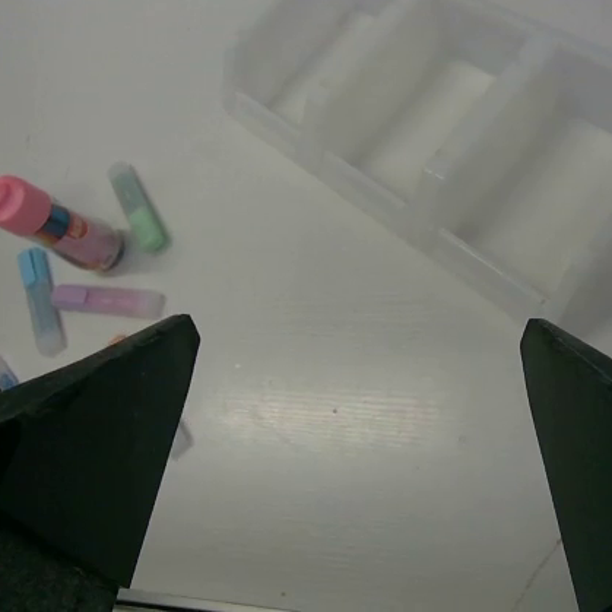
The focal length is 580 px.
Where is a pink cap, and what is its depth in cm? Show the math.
Position in the image: (12, 203)
Edges: (3, 229), (26, 183)
Span in pixels = sqrt((26 - 3)**2 + (229 - 183)**2) = 51 px
Actual span ~ 4.0 cm
Depth = focal length * actual span / span in pixels = 580 * 4.0 / 51 = 45.5 cm
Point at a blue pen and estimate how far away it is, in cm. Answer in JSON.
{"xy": [32, 260], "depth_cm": 56.8}
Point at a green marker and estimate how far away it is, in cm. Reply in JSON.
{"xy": [149, 232], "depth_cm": 54.1}
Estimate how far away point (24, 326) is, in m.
0.549
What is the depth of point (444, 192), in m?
0.393
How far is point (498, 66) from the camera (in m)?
0.473
